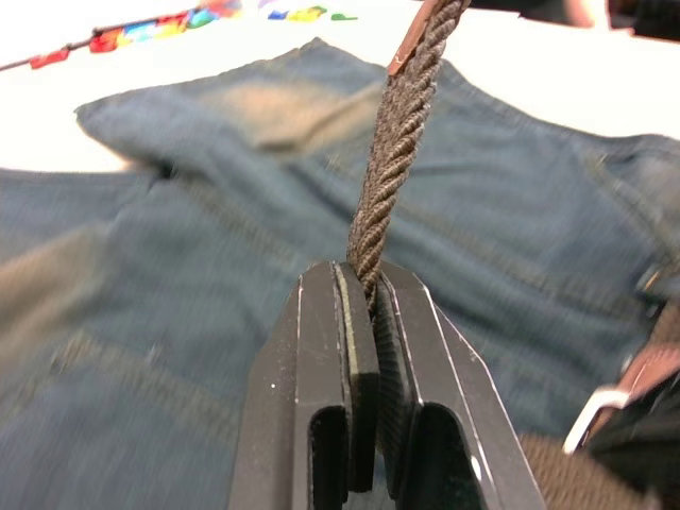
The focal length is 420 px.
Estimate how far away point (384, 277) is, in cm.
8.1
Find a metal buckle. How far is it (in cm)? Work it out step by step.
Location: (608, 395)
Endpoints: (566, 437), (619, 390)
Size in the image = √((619 − 566)² + (437 − 390)²) = 71 px
Actual size ≈ 2.5 cm
Depth = focal length × actual size / size in the image = 420 × 2.5 / 71 = 14.8 cm
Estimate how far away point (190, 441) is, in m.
0.169
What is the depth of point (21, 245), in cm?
25.8
